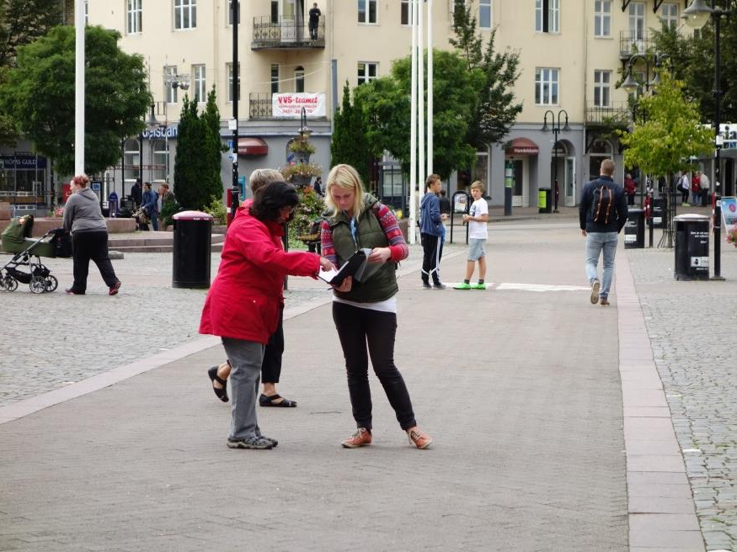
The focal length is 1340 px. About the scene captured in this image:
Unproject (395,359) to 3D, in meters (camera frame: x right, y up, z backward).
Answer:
(0.24, -0.73, -11.76)

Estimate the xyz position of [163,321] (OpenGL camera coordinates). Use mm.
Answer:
(-2303, -507, -15126)

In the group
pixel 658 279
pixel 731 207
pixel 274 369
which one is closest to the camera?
pixel 274 369

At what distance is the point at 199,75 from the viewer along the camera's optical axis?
198 ft

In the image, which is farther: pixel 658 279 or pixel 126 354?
pixel 658 279

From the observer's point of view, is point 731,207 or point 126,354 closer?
point 126,354

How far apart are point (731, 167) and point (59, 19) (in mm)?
31238

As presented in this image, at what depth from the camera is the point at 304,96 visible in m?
57.9

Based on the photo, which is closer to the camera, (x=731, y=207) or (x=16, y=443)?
(x=16, y=443)

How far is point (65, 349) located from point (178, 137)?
32.2m

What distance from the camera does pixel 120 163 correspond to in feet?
205

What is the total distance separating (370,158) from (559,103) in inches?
868

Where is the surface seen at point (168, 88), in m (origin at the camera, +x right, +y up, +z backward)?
(-9.22, 8.62, -61.85)

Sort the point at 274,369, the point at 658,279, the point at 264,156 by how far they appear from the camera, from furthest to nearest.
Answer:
the point at 264,156, the point at 658,279, the point at 274,369

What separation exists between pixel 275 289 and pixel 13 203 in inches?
2162

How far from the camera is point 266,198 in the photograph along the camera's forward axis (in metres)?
7.54

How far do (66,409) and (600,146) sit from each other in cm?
5991

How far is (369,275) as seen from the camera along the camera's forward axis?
7.45 metres

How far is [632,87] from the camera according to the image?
39502 millimetres

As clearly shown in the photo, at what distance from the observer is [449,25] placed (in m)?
61.4

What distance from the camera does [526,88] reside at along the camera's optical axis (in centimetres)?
6453

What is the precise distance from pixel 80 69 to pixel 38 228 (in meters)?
6.26

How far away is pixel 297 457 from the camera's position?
7.36 metres
